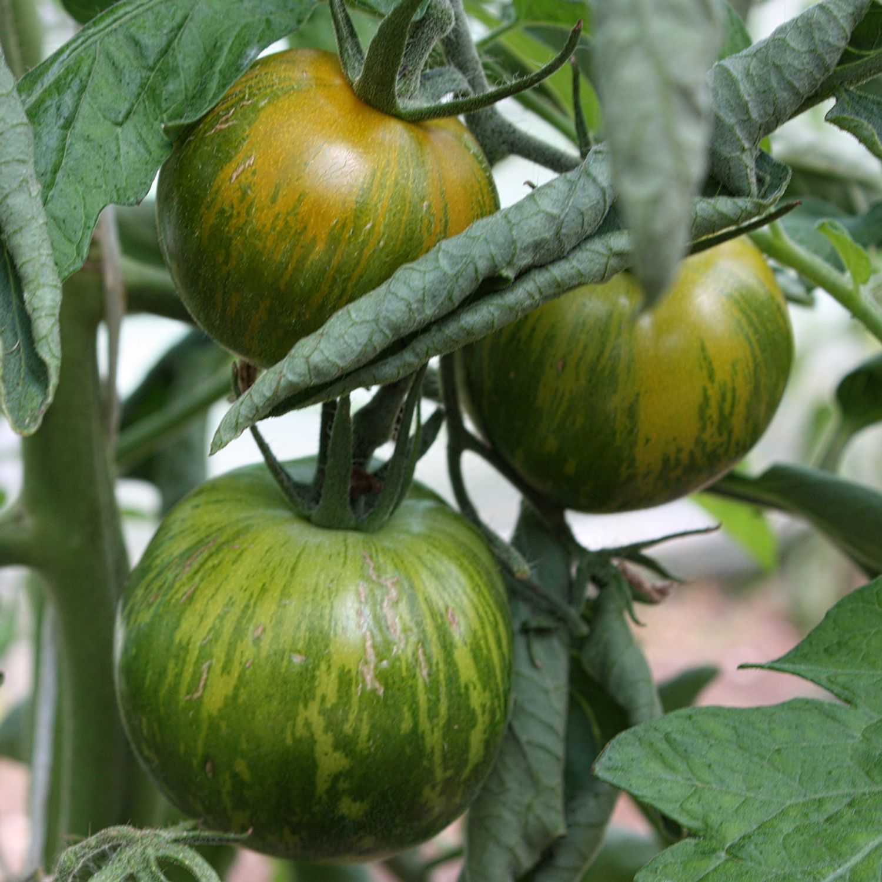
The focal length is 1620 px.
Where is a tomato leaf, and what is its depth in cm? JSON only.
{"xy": [454, 280], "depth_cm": 19.4}
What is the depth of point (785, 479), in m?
0.30
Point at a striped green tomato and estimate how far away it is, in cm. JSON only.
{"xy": [313, 670], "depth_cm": 21.6}
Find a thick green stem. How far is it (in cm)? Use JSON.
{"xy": [79, 582], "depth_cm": 29.9}
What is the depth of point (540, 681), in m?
0.25
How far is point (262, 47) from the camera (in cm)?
21.6
